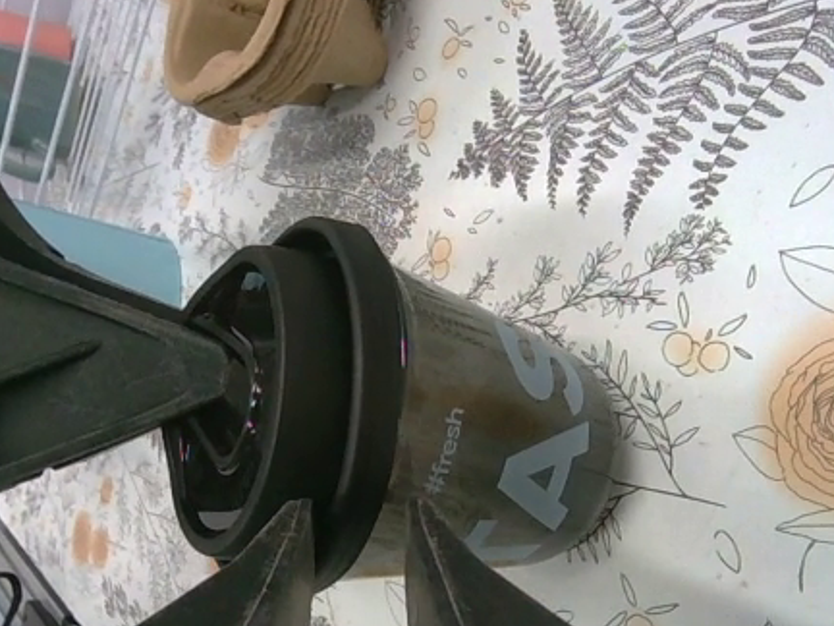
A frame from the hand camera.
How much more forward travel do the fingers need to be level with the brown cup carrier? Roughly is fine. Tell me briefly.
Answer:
I'd say 8 inches.
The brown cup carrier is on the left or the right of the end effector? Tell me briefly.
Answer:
Left, judging by the image.
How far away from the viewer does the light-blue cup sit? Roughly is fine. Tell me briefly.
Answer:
Roughly 18 inches.
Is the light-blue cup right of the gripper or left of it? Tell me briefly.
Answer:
The light-blue cup? left.
